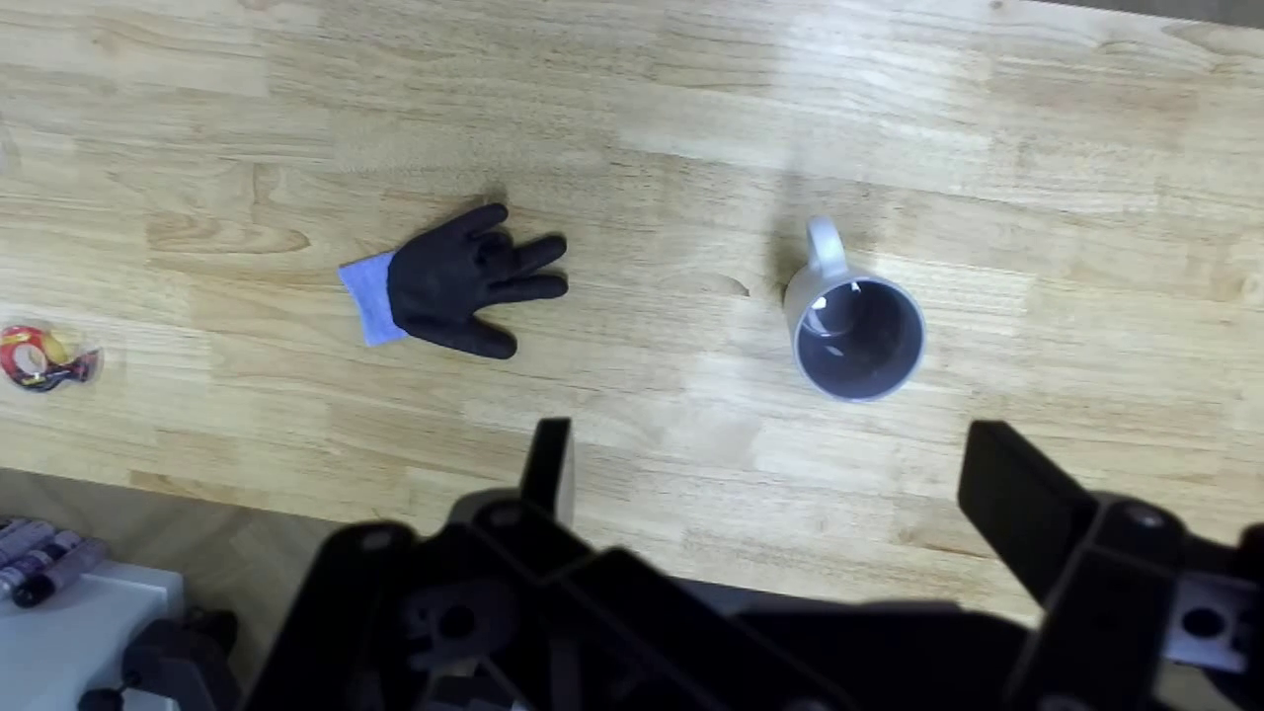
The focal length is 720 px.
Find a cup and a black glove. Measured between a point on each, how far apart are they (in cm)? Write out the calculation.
Cup: at (858, 336), depth: about 57.5 cm
Black glove: at (449, 280), depth: about 59.4 cm
Difference in the image plane: about 33.3 cm
Depth difference = 59.4 - 57.5 = 1.9 cm
Total distance = sqrt(difference in the image plane^2 + depth difference^2) = sqrt(33.3^2 + 1.9^2) = 33.4 cm
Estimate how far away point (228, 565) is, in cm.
157.7
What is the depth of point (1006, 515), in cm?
14.1
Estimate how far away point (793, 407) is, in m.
0.62
